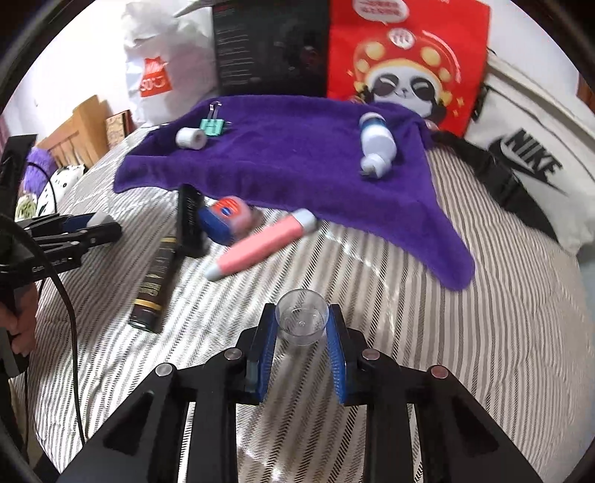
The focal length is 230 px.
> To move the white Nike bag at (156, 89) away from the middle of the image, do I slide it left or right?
left
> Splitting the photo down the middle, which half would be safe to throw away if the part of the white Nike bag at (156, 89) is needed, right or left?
right
